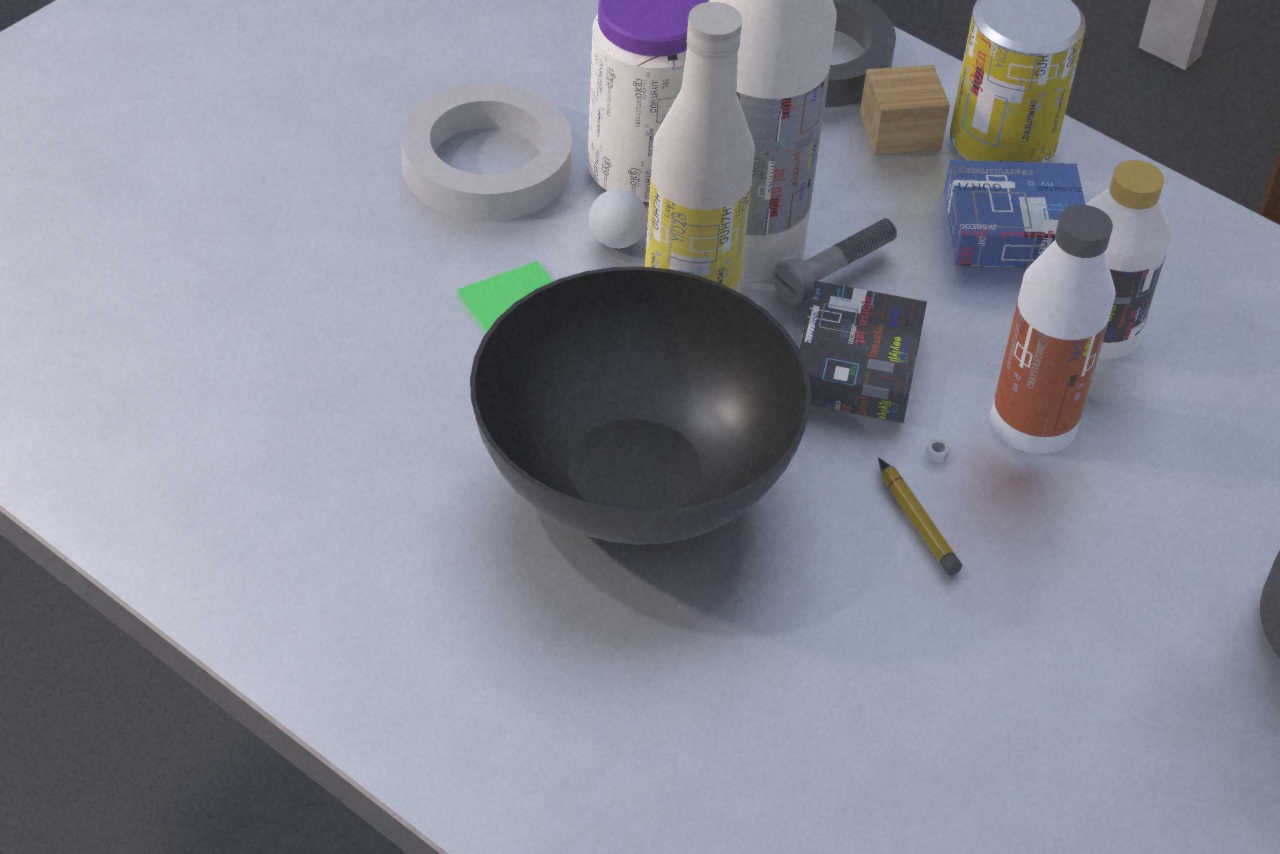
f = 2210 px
Quick check: how far is the bolt at pixel (x=804, y=274) from the jar at pixel (x=633, y=86), in metres? 0.16 metres
Across, is the bowl bigger than 0.25 metres? nope
Estimate the camera's range to the bowl. In metres, please. 1.34 metres
